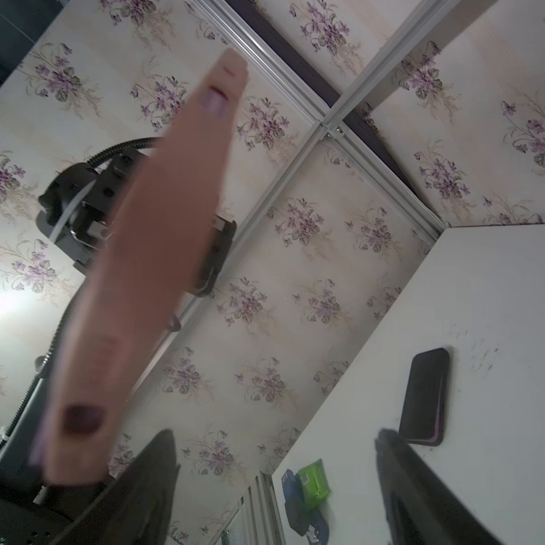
Query: Looking at this picture, how long is the black phone at (423, 417) in m?
Result: ~0.148 metres
Query: Estimate the black phone at (423, 417)'s real width, not how big it looks in the image. Answer in m.
Result: ~0.064 metres
